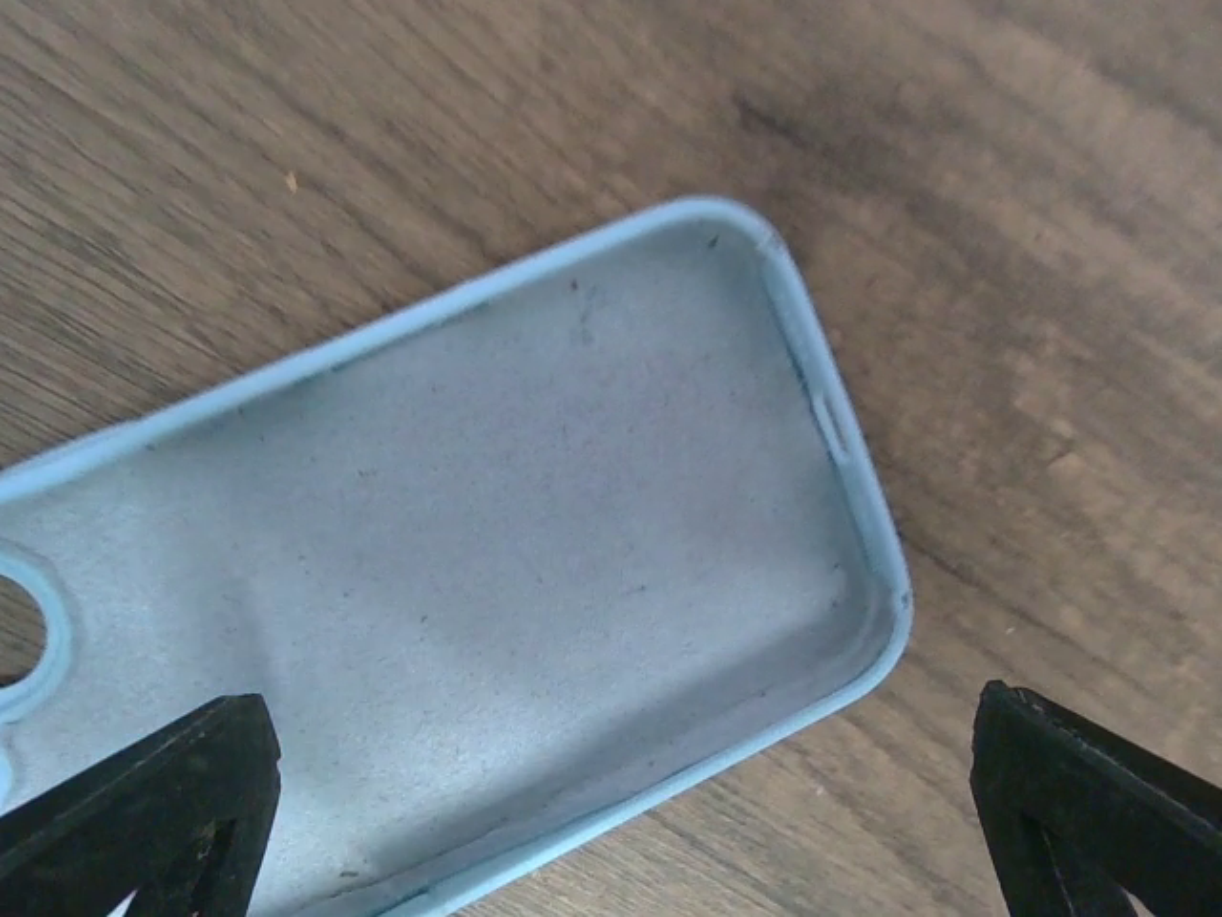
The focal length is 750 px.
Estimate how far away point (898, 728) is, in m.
0.124
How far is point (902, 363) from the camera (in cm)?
11.9
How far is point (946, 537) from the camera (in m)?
0.123
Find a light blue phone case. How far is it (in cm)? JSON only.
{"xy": [478, 556], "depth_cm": 11.1}
